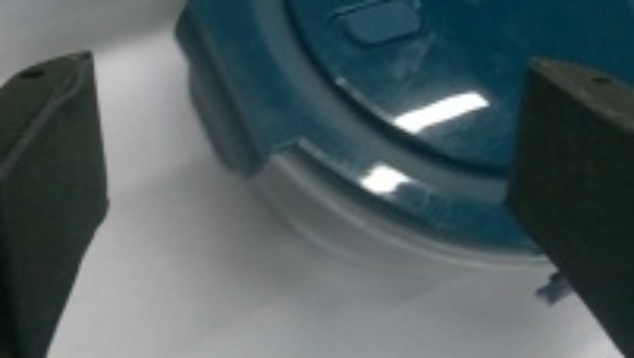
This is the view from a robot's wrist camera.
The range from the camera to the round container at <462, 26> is 19 cm.
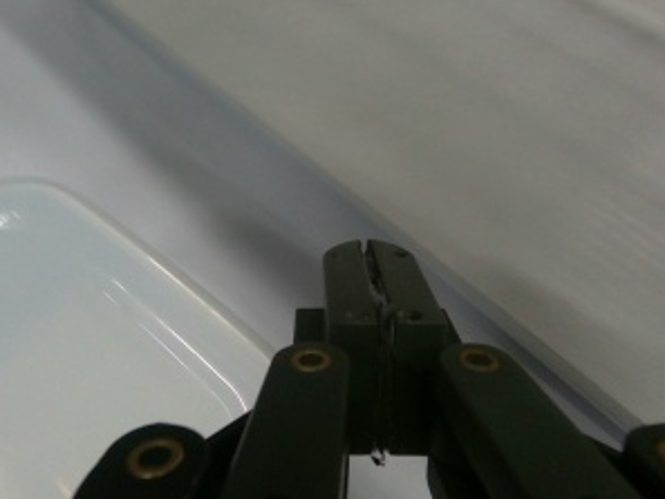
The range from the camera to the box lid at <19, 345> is 18 cm.
